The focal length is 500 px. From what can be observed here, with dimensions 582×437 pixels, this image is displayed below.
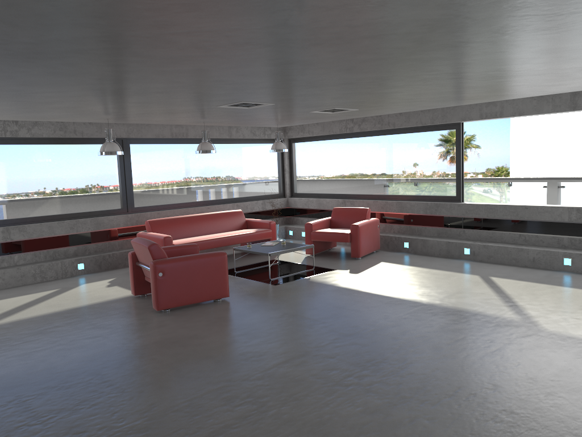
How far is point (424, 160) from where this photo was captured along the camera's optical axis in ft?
33.0

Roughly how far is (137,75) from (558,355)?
177 inches

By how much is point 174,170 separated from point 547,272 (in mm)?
7327

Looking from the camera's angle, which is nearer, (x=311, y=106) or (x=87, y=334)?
(x=87, y=334)

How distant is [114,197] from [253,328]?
5.42 metres

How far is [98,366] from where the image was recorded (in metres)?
4.76

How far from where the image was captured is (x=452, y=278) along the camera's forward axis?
7.64m

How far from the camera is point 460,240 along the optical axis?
30.4ft

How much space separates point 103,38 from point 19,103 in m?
3.31

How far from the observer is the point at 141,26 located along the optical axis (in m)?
2.89

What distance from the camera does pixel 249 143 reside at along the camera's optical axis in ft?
39.5

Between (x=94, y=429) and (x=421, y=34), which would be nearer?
(x=421, y=34)

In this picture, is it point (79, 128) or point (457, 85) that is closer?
point (457, 85)

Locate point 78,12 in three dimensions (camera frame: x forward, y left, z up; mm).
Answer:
(2589, 1090, 1058)

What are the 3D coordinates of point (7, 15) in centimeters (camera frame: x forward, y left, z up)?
(260, 146, 104)

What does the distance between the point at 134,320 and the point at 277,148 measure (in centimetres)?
518

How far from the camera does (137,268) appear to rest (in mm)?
7194

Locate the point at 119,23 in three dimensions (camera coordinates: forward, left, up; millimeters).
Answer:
(2818, 961, 1088)

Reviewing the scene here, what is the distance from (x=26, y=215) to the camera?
8806 millimetres

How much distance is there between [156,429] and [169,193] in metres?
7.60

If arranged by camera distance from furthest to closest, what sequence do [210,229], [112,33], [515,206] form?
1. [210,229]
2. [515,206]
3. [112,33]

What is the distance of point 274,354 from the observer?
488 centimetres

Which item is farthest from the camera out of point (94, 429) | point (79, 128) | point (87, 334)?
point (79, 128)
